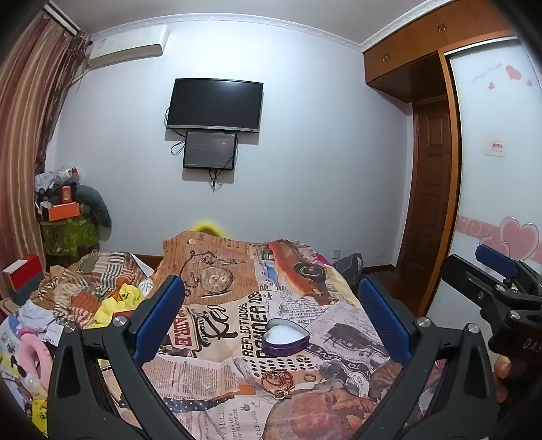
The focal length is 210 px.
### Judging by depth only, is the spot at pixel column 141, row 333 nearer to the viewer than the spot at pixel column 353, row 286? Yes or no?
Yes

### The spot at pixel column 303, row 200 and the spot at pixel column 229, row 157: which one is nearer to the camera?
spot at pixel column 229, row 157

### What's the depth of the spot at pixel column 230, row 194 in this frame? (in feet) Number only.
5.3

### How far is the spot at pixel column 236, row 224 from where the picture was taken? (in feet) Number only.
5.5

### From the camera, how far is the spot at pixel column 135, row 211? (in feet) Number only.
4.8

